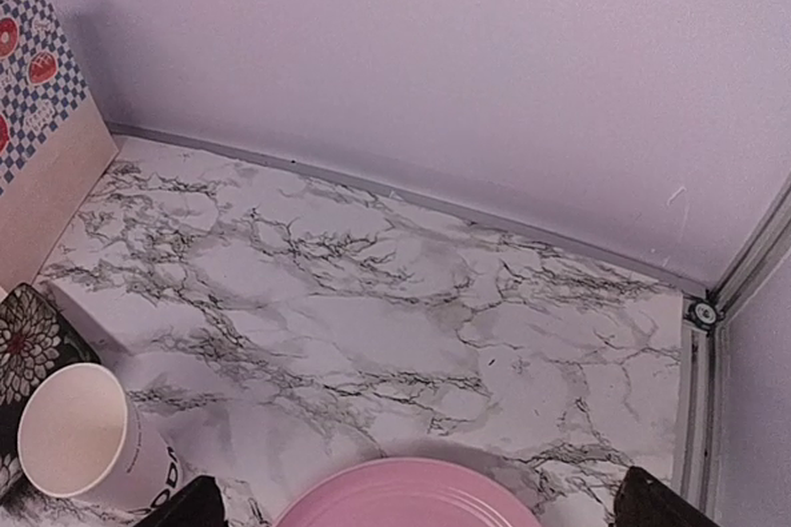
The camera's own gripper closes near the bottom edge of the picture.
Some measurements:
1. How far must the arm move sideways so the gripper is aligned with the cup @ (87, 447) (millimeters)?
left: 232 mm
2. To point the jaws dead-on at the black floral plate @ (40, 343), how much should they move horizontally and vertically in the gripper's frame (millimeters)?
left: 371 mm and down: 125 mm
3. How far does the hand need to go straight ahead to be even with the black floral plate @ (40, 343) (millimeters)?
222 mm
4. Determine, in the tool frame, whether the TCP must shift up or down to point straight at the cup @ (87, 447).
down
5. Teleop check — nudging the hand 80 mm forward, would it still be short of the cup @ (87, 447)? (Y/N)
Y
